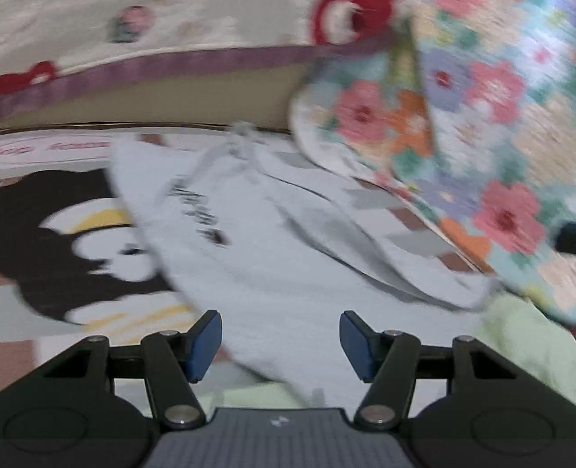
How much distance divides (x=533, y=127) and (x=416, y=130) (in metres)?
0.27

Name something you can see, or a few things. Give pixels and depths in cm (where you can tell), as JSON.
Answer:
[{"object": "white garment", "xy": [256, 250]}, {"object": "pale green cloth", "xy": [520, 335]}, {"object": "flowered quilt", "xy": [497, 121], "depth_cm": 55.5}]

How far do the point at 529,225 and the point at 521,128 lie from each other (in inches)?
7.53

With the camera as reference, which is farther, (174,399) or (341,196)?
(341,196)

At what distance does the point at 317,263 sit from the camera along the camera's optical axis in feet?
1.24

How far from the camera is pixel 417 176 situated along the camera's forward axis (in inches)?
26.51

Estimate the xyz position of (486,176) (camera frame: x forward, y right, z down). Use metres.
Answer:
(0.583, 0.403, -0.118)

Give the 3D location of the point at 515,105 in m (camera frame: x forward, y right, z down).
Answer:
(0.518, 0.459, -0.262)

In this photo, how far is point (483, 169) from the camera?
586 mm

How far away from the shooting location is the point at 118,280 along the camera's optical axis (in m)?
0.28

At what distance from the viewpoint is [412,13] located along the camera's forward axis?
599 mm

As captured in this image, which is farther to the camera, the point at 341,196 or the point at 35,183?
the point at 341,196

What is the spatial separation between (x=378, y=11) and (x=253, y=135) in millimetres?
386

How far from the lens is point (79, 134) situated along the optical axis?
0.47 m

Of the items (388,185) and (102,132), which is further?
(388,185)

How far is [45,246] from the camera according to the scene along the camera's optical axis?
0.28m

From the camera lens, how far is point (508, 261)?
514 mm

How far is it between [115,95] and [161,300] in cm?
40.6
